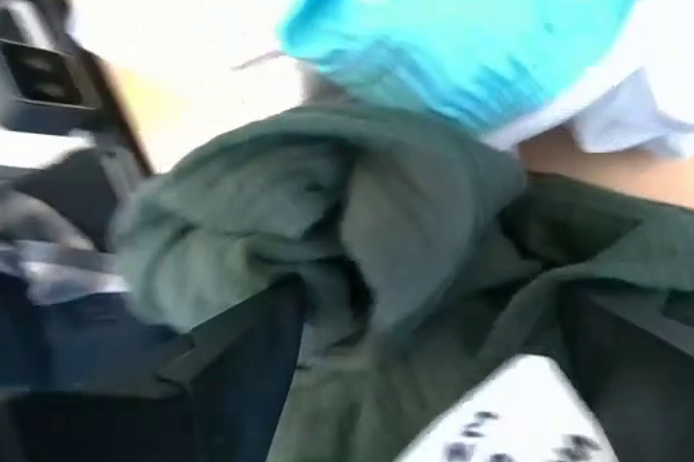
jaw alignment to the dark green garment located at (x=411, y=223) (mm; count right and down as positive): (-7, -20)
